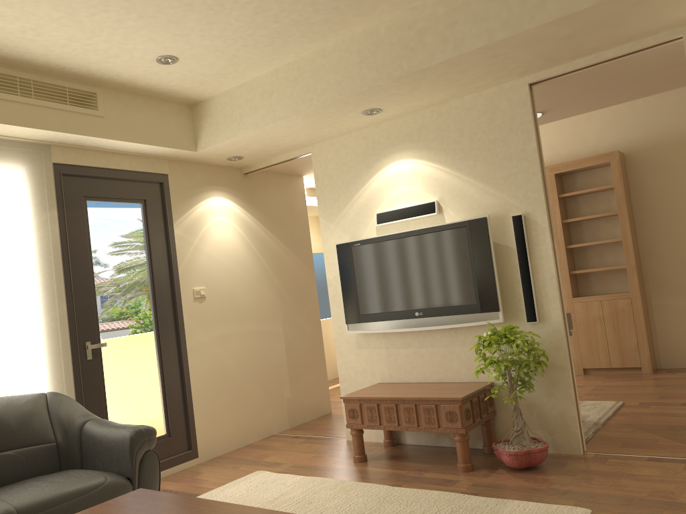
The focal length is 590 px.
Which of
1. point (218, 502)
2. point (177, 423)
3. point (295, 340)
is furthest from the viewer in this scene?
point (295, 340)

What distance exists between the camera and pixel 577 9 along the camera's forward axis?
316 centimetres

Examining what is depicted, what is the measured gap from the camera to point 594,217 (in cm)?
672

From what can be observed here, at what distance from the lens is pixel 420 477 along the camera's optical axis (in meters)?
3.92

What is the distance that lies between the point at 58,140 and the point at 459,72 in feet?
9.31

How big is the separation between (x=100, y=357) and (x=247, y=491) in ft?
4.88

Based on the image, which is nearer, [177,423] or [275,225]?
[177,423]

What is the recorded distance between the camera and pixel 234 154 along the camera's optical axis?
17.2 feet

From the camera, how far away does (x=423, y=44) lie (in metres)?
3.70

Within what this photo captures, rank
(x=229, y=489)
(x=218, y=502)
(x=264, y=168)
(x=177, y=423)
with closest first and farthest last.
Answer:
1. (x=218, y=502)
2. (x=229, y=489)
3. (x=177, y=423)
4. (x=264, y=168)

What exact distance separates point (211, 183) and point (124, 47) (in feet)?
6.01

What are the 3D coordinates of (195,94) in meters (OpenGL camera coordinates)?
(-1.19, 1.31, -4.79)

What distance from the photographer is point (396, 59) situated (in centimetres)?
383

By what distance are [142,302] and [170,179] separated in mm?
1098

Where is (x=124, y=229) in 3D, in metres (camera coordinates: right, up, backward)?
(-1.76, 0.22, -4.77)

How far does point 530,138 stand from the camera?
13.5ft

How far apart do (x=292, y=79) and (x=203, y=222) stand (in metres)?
1.66

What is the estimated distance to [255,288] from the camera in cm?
577

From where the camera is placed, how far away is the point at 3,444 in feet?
11.1

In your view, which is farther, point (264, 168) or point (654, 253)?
point (654, 253)

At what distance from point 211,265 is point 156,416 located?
4.53 feet

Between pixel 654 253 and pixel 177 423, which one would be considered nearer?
pixel 177 423

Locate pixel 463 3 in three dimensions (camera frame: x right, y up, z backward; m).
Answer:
(0.72, 1.51, -3.54)
